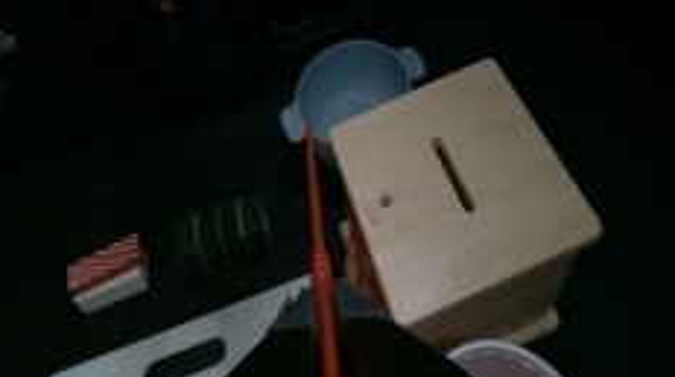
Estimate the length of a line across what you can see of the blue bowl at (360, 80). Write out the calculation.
True size ≈ 13.4 cm
Opposite edges: (289, 138), (390, 50)
Size in pixels = √((390 − 289)² + (138 − 50)²) = 134 px
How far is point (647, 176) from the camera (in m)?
0.449
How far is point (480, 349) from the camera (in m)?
0.291
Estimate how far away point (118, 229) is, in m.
0.529
